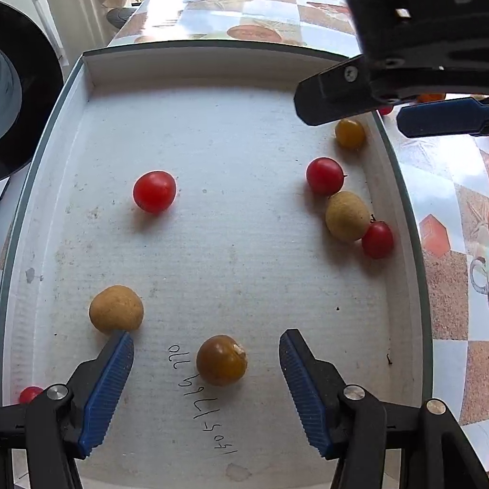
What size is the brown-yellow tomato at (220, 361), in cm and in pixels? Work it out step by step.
Physical size ≈ 2.3 cm
Edge pixels: (202, 343), (239, 380)
Size in the image = √((239 − 202)² + (380 − 343)²) = 52 px
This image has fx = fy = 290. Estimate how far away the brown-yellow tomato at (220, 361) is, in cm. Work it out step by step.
Distance from the camera = focal length × physical size / size in the image = 290 × 2.3 / 52 = 12.8 cm
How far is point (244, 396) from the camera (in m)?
0.13
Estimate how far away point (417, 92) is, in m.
0.05
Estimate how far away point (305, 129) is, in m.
0.18
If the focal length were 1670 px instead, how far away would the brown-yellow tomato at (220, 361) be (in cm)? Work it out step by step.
Distance from the camera = focal length × physical size / size in the image = 1670 × 2.3 / 52 = 73.9 cm
